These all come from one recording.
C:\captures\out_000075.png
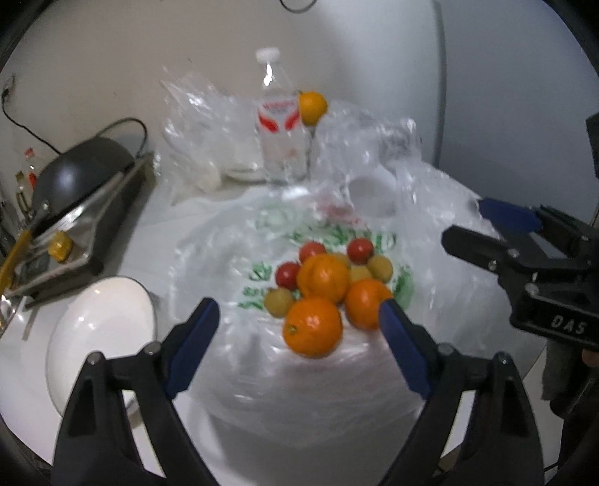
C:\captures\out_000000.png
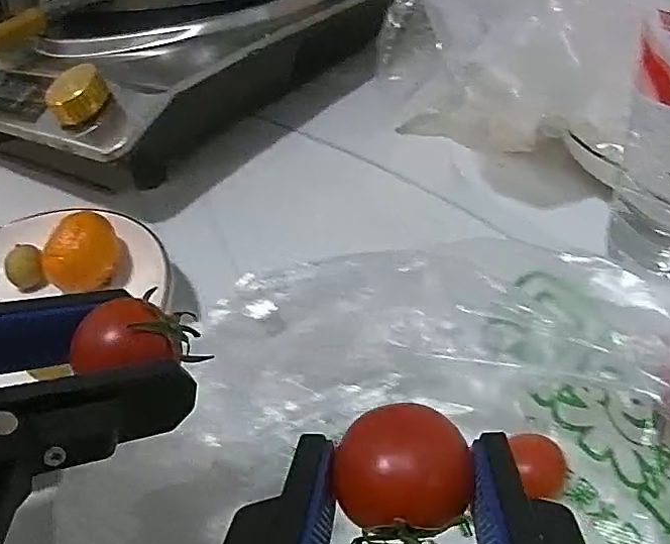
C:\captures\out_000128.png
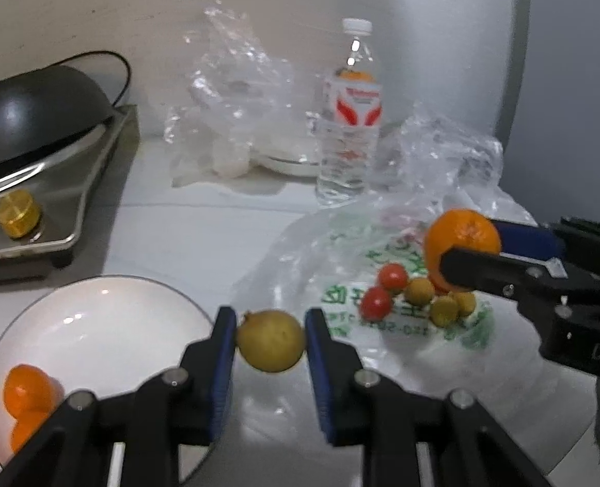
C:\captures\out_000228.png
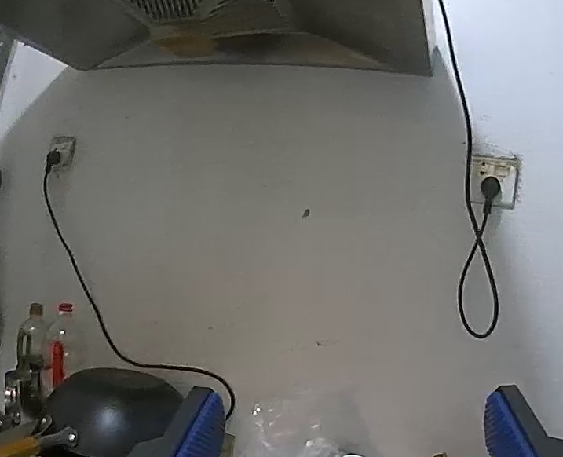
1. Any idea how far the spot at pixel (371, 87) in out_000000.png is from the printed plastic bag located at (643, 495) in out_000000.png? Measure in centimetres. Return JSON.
{"estimate_cm": 41.9}
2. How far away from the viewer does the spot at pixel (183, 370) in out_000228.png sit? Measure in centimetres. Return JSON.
{"estimate_cm": 96.9}
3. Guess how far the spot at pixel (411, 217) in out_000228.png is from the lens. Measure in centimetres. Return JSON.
{"estimate_cm": 84.1}
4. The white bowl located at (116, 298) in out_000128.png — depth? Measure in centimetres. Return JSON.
{"estimate_cm": 21.0}
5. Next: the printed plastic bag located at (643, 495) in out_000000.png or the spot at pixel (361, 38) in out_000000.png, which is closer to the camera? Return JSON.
{"estimate": "printed plastic bag located at (643, 495) in out_000000.png"}
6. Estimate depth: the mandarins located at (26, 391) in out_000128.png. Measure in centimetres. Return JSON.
{"estimate_cm": 11.5}
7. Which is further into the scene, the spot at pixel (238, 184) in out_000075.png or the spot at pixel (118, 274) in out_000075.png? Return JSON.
{"estimate": "spot at pixel (238, 184) in out_000075.png"}
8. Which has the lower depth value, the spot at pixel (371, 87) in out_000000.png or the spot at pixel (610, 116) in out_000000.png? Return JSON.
{"estimate": "spot at pixel (610, 116) in out_000000.png"}
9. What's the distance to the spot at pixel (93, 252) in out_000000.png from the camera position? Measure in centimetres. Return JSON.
{"estimate_cm": 30.5}
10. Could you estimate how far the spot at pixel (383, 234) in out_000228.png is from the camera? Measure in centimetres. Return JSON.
{"estimate_cm": 85.5}
